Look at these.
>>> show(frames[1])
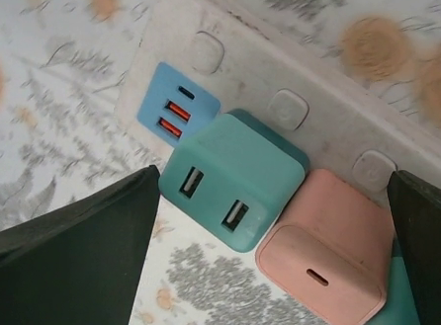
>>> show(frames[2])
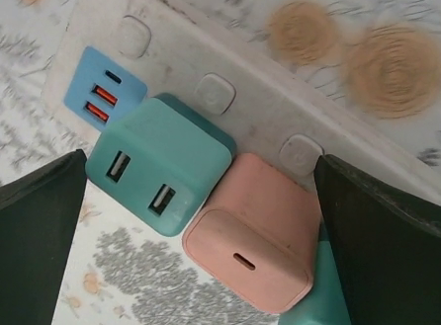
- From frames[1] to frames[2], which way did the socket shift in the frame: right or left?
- Left.
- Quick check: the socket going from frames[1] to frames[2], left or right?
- Left.
